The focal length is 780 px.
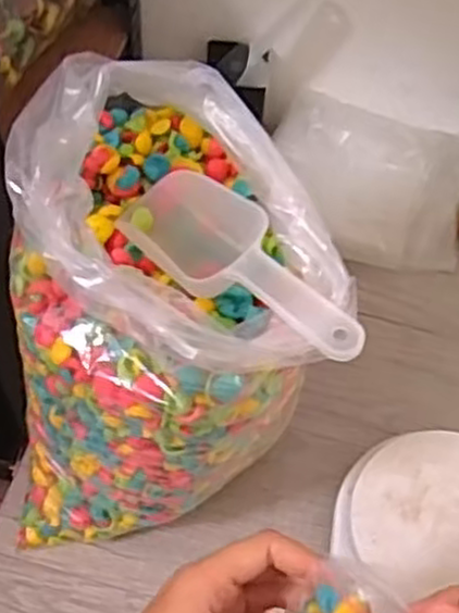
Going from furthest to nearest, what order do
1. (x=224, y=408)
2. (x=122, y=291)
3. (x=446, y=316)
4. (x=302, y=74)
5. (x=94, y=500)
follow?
(x=302, y=74) > (x=446, y=316) > (x=94, y=500) > (x=224, y=408) > (x=122, y=291)

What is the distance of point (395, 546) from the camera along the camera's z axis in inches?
20.00

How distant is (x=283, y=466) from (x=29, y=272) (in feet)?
0.88

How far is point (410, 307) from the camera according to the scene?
668mm

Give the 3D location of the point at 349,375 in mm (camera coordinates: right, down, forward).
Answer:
(97, 56, 635)

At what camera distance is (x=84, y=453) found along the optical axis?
458mm

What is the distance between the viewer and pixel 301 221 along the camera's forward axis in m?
0.40

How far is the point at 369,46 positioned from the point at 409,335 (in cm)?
26.4

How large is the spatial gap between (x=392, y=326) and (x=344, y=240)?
3.20 inches

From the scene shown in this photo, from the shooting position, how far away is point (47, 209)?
0.36m

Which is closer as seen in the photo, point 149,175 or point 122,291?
point 122,291

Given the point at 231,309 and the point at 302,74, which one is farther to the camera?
the point at 302,74

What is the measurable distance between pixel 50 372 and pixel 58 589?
0.19m

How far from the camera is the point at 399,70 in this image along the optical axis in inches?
29.00

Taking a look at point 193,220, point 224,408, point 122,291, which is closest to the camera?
point 122,291

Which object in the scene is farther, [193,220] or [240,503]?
[240,503]

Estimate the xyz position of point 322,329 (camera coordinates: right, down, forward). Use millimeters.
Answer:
(43, 11, 367)

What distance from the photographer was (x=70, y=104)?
1.341ft

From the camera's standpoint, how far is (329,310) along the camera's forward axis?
0.37 m

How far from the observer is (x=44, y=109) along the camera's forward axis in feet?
1.34

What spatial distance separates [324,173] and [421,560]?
34.4 cm

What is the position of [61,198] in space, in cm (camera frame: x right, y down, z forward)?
(-7.7, -4.9, 36.4)

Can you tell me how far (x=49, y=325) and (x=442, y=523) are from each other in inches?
11.66
